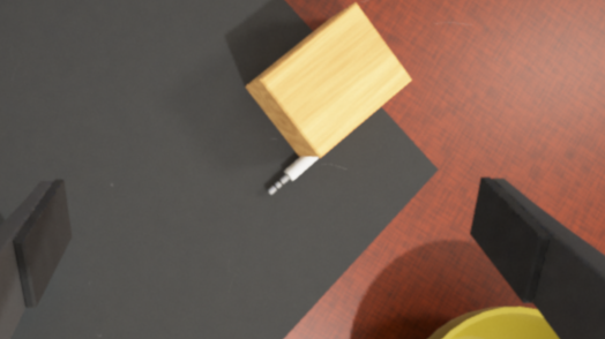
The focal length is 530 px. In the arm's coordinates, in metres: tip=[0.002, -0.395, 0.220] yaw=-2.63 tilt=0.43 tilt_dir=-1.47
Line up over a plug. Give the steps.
Plug: at (292, 172)
Where the gripper would land: (202, 174)
Offset right in the image ~ 0.048 m
Offset up in the image ~ 0.001 m
Image right, in the arm's axes = (cos(yaw), sin(yaw)) = (cos(-2.63), sin(-2.63)) = (-0.872, -0.490)
Image up, in the arm's axes = (-sin(yaw), cos(yaw)) = (0.490, -0.872)
Move = offset right * image right + offset up * image up = 0.048 * (-0.872, -0.490) + 0.001 * (0.490, -0.872) = (-0.041, -0.024) m
New position = tip + move = (0.002, -0.395) + (-0.041, -0.024) = (-0.039, -0.419) m
Length of the move = sqrt((-0.041)**2 + (-0.024)**2) = 0.048 m
Lined up already (within 0.02 m)? 0.048 >= 0.02, so no
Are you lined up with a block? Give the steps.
Block: at (329, 83)
Where the gripper would land: (202, 174)
Offset right in the image ~ 0.057 m
Offset up in the image ~ 0.044 m
Image right, in the arm's axes = (cos(yaw), sin(yaw)) = (cos(-2.63), sin(-2.63)) = (-0.872, -0.490)
Image up, in the arm's axes = (-sin(yaw), cos(yaw)) = (0.490, -0.872)
Move = offset right * image right + offset up * image up = 0.057 * (-0.872, -0.490) + 0.044 * (0.490, -0.872) = (-0.028, -0.066) m
New position = tip + move = (0.002, -0.395) + (-0.028, -0.066) = (-0.026, -0.461) m
Length of the move = sqrt((-0.028)**2 + (-0.066)**2) = 0.072 m
Lined up (within 0.02 m)? 0.072 >= 0.02, so no
